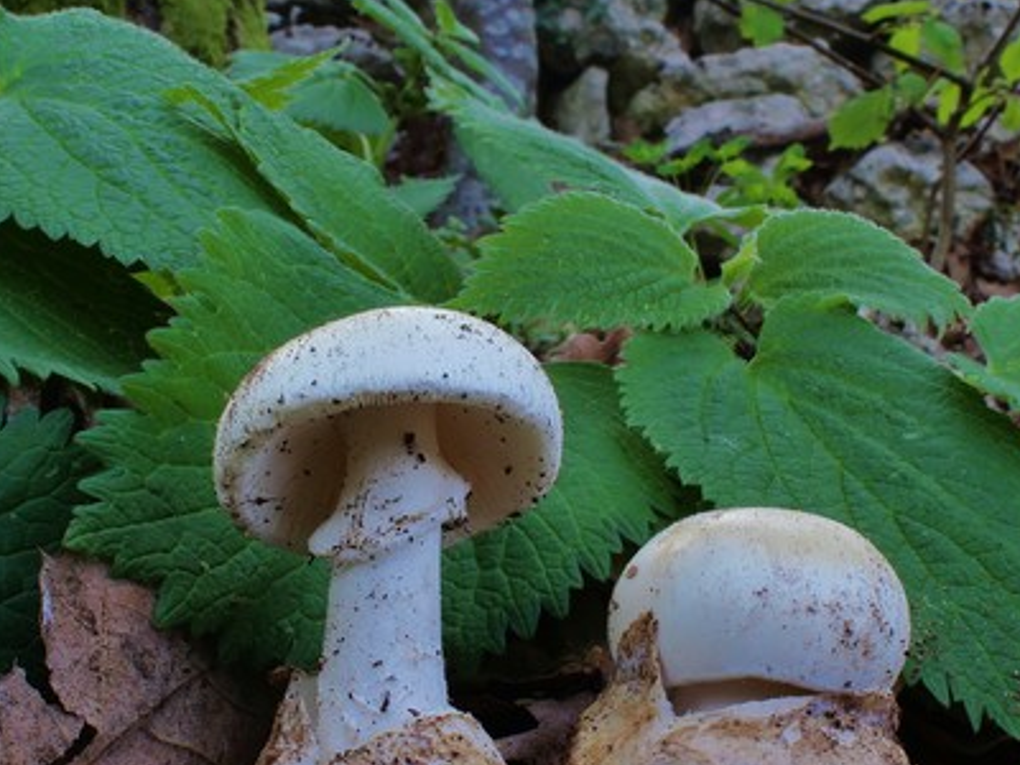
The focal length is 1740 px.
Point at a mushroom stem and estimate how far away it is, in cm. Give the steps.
Pixel: (386, 577)
Edges: (365, 740), (404, 409)
Size in the image = sqrt((404 - 365)^2 + (740 - 409)^2) = 333 px
Physical size: about 6.8 cm
Distance = focal length * physical size / size in the image = 1740 * 6.8 / 333 = 35.5 cm
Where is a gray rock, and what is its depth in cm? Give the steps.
Pixel: (745, 82)
Edges: (626, 105), (855, 77)
Size in the image = sqrt((855 - 626)^2 + (105 - 77)^2) = 231 px
Physical size: about 27.6 cm
Distance = focal length * physical size / size in the image = 1740 * 27.6 / 231 = 207.9 cm
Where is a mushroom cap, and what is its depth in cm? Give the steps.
Pixel: (383, 376)
Edges: (215, 442), (552, 393)
Size in the image = sqrt((552 - 215)^2 + (442 - 393)^2) = 341 px
Physical size: about 6.6 cm
Distance = focal length * physical size / size in the image = 1740 * 6.6 / 341 = 33.7 cm
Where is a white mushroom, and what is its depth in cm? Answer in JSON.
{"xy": [383, 526], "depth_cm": 35.4}
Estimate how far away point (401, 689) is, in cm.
35.2
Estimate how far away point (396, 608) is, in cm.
35.7
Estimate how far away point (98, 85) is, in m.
0.457
